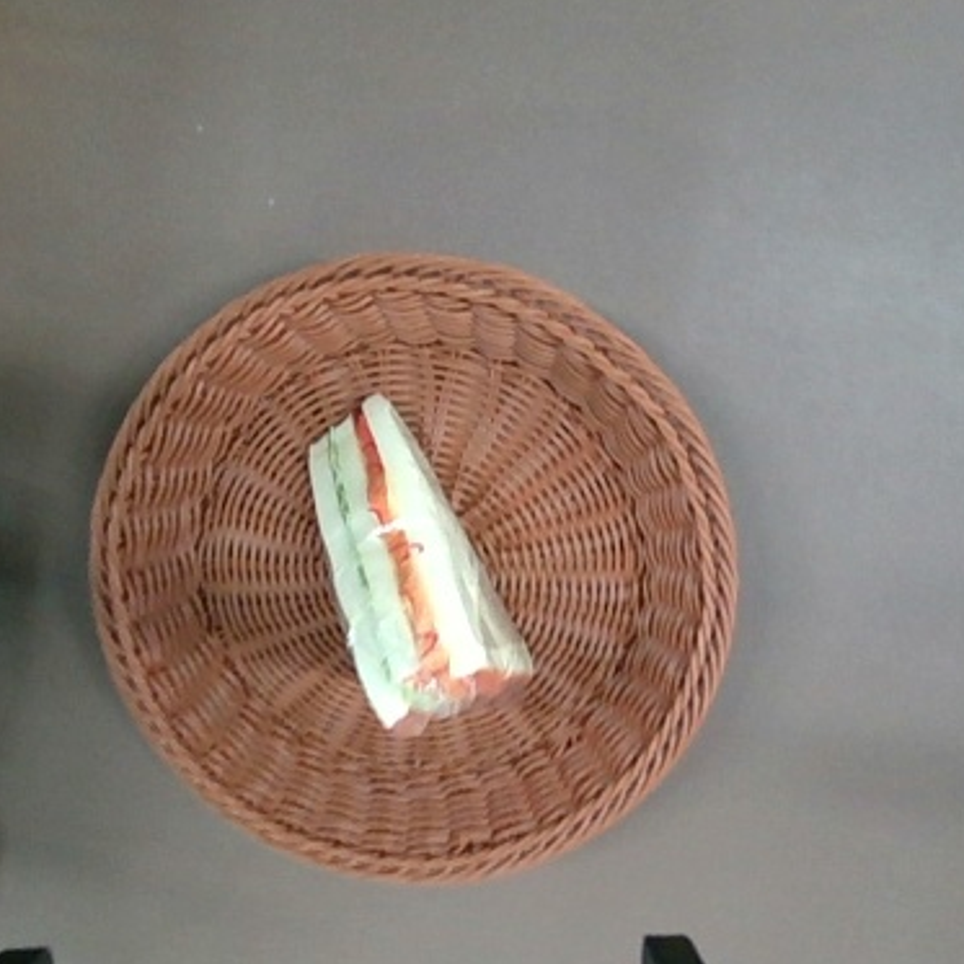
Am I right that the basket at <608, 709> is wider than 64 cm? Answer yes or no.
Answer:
no
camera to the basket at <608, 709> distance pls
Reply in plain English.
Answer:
The basket at <608, 709> is at a depth of 50.0 cm.
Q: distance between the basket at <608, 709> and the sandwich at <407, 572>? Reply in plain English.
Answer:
The distance separating the basket at <608, 709> and the sandwich at <407, 572> is roughly 14.9 cm.
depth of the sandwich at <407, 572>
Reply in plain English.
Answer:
The z-distance from the camera to the sandwich at <407, 572> is 40.2 cm.
